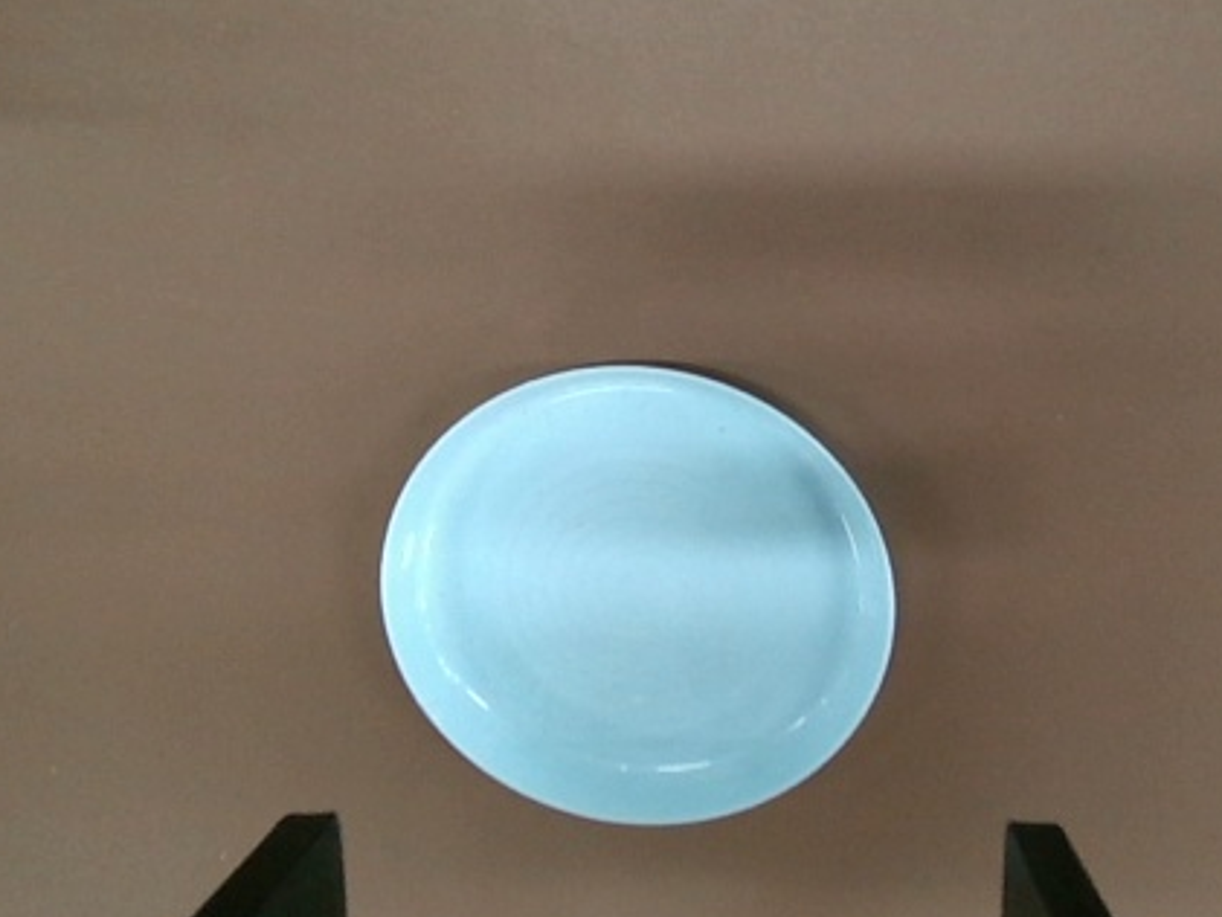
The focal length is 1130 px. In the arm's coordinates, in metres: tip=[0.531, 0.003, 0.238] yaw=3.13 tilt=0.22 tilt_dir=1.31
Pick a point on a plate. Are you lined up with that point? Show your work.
Plate: at (640, 605)
Where the gripper would land: (756, 399)
Error right in the image: about -0.045 m
Error up in the image: about -0.081 m
Image right, in the arm's axes = (cos(yaw), sin(yaw)) = (cos(3.13), sin(3.13)) = (-1.000, 0.012)
Image up, in the arm's axes = (-sin(yaw), cos(yaw)) = (-0.012, -1.000)
Move = error right * image right + error up * image up = -0.045 * (-1.000, 0.012) + (-0.081) * (-0.012, -1.000) = (0.046, 0.080) m
New position = tip + move = (0.531, 0.003) + (0.046, 0.080) = (0.577, 0.083) m
Distance to move = sqrt(0.046^2 + 0.080^2) = 0.092 m
Lined up (within 0.02 m)? 0.092 >= 0.02, so no
